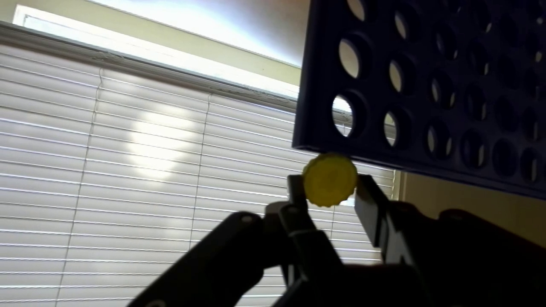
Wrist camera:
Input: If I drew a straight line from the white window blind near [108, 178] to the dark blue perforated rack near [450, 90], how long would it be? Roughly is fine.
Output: 53 cm.
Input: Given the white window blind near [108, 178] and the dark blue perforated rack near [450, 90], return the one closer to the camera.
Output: The dark blue perforated rack.
